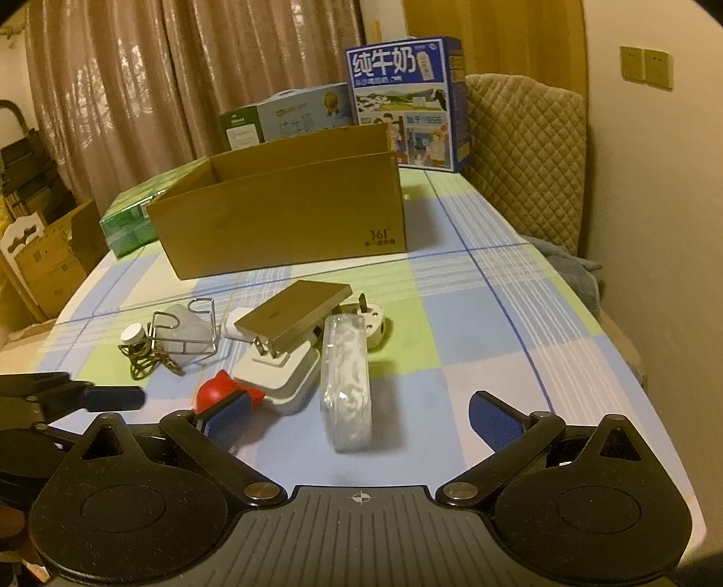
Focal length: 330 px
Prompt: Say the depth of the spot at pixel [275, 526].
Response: About 4.7 centimeters

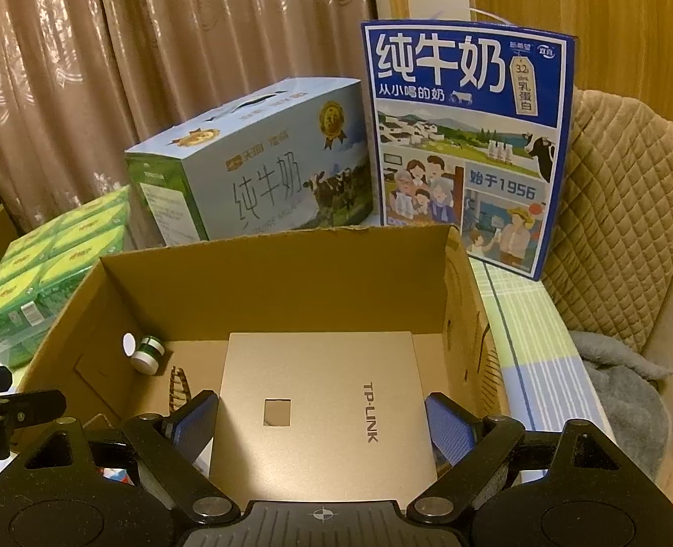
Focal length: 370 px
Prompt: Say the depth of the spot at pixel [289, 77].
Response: About 111.1 centimeters

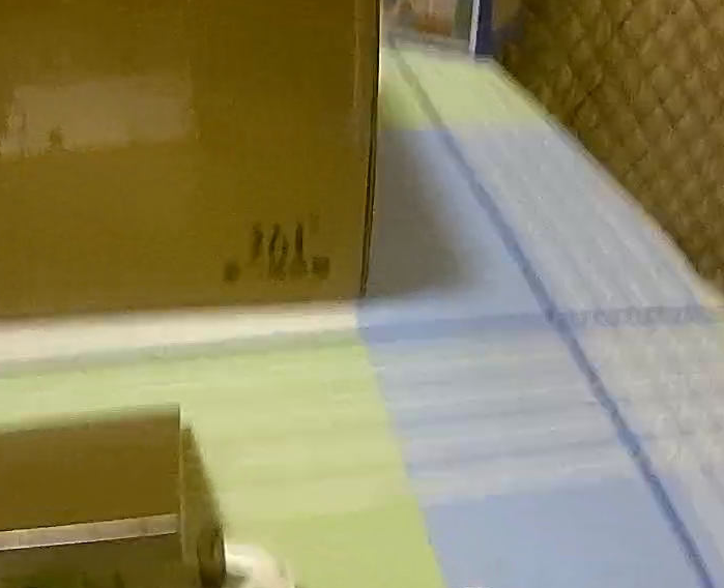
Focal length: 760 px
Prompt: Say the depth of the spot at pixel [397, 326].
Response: About 27.4 centimeters

